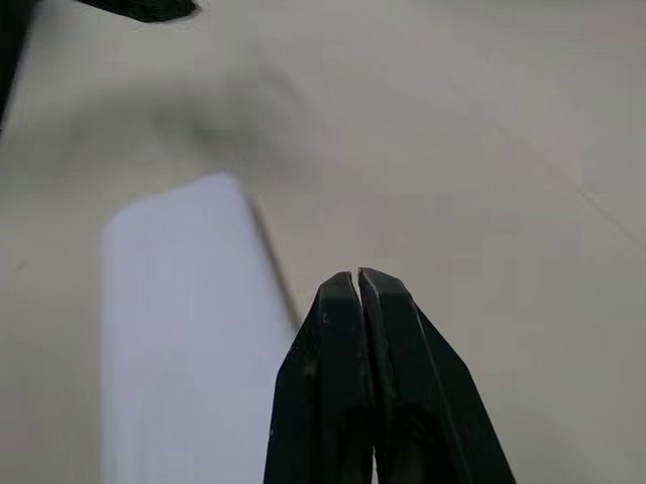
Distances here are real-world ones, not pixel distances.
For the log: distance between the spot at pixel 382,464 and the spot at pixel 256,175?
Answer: Approximately 22.8 centimetres.
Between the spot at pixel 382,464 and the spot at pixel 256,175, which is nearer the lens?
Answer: Should be the spot at pixel 382,464.
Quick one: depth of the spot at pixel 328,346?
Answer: It's about 6.6 centimetres away.
